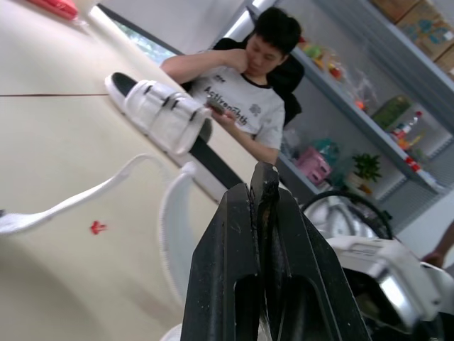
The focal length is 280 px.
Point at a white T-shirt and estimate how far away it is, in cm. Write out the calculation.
Position in the image: (257, 106)
Edge pixels: (204, 73), (282, 127)
Apparent span = sqrt((282 - 204)**2 + (127 - 73)**2) = 95 px
True span ~ 38.6 cm
Distance from the camera = focal length * true span / apparent span = 280 * 38.6 / 95 = 113.8 cm
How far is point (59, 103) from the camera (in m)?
0.287
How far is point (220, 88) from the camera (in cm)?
109.1
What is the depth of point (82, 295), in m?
0.161
